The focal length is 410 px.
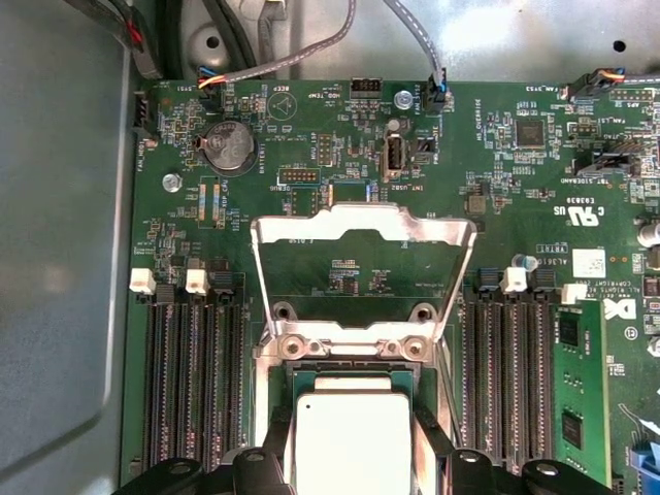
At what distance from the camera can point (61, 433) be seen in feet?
0.420

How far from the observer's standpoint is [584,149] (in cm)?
16.6

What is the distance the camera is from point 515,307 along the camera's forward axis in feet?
0.513

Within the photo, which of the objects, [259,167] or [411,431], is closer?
[411,431]

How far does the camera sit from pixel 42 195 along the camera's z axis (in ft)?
0.393

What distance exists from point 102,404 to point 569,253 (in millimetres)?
190

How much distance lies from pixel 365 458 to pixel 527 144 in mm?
138

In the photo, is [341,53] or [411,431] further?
[341,53]

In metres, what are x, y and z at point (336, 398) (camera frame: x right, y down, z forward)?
(0.002, 0.053, 0.147)

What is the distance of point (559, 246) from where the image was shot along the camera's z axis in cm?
16.3

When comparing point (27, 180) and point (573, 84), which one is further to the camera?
point (573, 84)

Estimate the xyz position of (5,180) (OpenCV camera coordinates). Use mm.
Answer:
(-85, -19, 106)

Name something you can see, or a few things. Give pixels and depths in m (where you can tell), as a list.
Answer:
- cover [362,223]
- cpu [352,439]: 0.145 m

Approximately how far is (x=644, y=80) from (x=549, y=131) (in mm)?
40

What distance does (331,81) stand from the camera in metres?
0.170

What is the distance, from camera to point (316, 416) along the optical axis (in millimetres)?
146

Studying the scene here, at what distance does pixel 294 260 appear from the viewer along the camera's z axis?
16.4cm

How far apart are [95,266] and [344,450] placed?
4.40 inches
